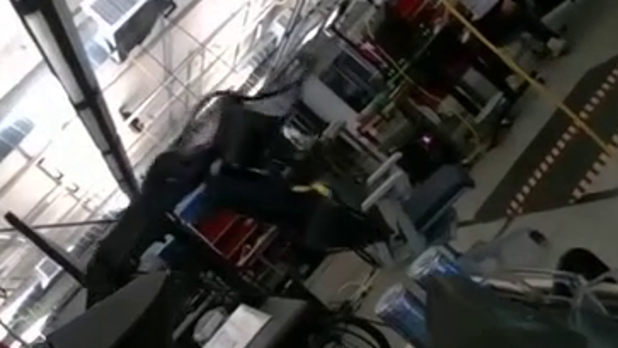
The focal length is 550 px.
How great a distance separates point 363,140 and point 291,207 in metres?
4.408

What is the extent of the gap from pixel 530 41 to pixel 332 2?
168.2 cm

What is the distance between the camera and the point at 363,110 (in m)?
4.948

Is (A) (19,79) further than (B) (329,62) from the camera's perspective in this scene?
No

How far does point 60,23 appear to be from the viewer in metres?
2.297

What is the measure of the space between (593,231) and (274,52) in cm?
313.6

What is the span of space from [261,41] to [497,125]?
2.165 meters

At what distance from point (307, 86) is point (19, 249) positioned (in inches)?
112.48

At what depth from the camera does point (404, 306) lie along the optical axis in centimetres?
72.9

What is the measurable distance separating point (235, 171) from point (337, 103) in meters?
4.391

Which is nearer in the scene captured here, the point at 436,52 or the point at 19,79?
the point at 19,79

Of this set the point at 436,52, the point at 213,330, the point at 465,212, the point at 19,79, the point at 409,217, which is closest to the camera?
the point at 213,330

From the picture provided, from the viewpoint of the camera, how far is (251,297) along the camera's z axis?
1.480 m

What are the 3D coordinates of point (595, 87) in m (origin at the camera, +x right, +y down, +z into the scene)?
(1.846, -0.553, 3.869)

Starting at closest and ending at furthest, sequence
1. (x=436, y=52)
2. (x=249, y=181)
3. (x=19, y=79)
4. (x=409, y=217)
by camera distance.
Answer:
(x=249, y=181)
(x=409, y=217)
(x=19, y=79)
(x=436, y=52)

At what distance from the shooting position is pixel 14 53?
3.426 meters

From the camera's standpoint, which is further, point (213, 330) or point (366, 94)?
point (366, 94)

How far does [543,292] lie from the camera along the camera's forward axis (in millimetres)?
709

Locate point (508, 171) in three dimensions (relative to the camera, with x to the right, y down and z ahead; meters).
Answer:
(1.365, -0.010, 4.033)

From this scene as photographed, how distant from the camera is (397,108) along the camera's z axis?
5047mm

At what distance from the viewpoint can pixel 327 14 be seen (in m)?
5.021

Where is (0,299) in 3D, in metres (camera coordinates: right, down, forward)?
(-2.522, 1.022, 4.206)

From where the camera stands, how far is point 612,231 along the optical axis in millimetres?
2504
